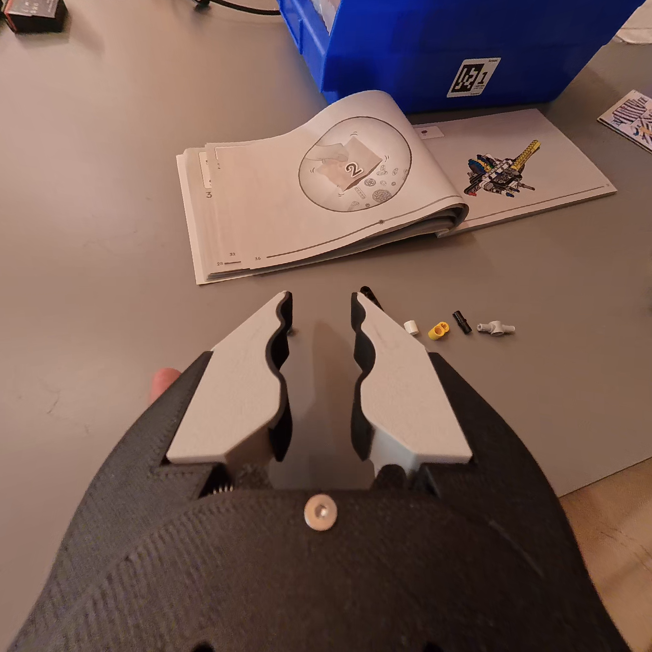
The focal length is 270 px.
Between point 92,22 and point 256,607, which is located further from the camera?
point 92,22

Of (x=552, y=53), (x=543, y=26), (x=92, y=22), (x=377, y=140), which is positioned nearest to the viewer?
(x=377, y=140)

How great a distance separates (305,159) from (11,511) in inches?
10.60

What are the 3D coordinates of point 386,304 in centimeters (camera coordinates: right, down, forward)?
(4.1, -1.5, 18.8)

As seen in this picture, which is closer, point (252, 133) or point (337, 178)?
point (337, 178)

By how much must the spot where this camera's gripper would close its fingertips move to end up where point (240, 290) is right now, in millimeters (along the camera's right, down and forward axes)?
(-57, -9, 28)

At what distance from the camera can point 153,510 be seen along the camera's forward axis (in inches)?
2.12

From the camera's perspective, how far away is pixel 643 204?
0.256 meters

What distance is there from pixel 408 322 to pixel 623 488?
155 millimetres

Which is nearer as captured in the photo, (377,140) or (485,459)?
(485,459)

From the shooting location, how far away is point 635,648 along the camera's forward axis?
0.141 m

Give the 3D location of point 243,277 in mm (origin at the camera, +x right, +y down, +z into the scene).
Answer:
(-56, -33, 185)

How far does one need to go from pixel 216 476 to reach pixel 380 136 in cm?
24.1

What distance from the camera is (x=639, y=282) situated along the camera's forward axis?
0.712ft

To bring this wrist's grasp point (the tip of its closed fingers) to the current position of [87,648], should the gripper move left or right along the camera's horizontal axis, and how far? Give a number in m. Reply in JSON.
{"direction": "left", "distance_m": 0.032}

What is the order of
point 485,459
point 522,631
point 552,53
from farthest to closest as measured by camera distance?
point 552,53
point 485,459
point 522,631

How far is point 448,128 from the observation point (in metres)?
0.269

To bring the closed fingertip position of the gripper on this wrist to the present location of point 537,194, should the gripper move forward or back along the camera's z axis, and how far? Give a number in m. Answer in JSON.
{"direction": "forward", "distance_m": 0.091}

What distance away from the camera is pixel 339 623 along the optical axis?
3.8 cm

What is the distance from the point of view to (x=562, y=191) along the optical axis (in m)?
0.248

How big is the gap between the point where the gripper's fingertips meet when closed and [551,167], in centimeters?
27.6

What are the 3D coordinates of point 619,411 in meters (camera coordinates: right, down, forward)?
(0.186, 0.054, 0.173)

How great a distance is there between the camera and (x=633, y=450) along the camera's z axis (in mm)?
164

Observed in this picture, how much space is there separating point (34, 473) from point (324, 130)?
0.281 meters

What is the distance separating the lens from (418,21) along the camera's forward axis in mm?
203

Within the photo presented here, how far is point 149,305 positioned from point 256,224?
8.9 centimetres

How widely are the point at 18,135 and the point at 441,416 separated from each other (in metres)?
0.351
